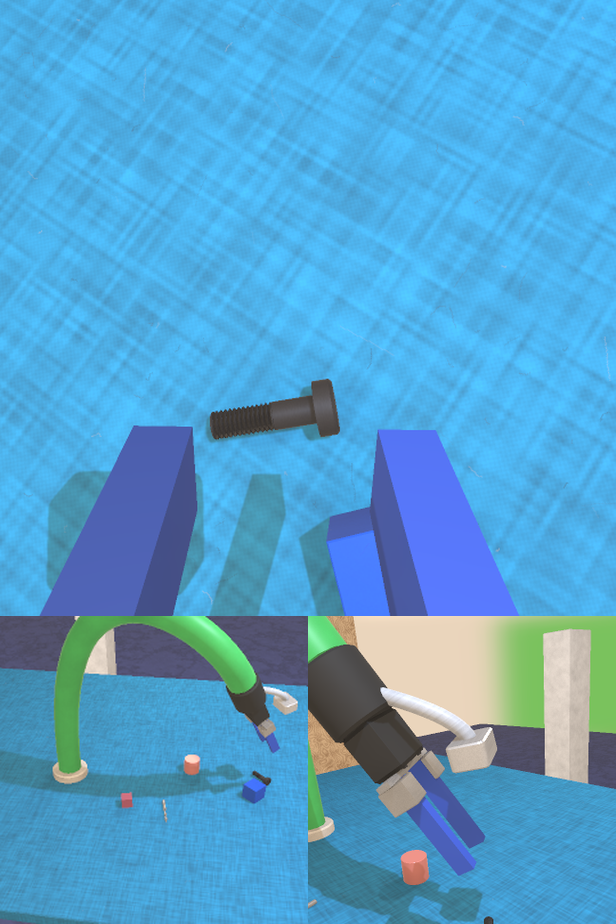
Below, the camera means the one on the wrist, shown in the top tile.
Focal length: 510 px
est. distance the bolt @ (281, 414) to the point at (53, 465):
11 centimeters
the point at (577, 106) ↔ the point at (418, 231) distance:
9 centimeters
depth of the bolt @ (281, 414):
20 centimeters
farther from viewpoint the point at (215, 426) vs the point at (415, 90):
The point at (415, 90)
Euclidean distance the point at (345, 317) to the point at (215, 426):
7 centimeters
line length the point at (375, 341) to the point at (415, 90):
12 centimeters
